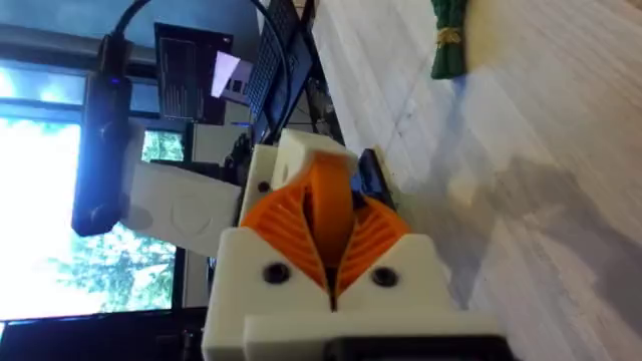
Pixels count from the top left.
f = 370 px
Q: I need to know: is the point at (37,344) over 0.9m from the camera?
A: Yes.
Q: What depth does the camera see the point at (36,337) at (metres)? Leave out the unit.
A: 1.41
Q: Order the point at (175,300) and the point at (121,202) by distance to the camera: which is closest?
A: point at (121,202)
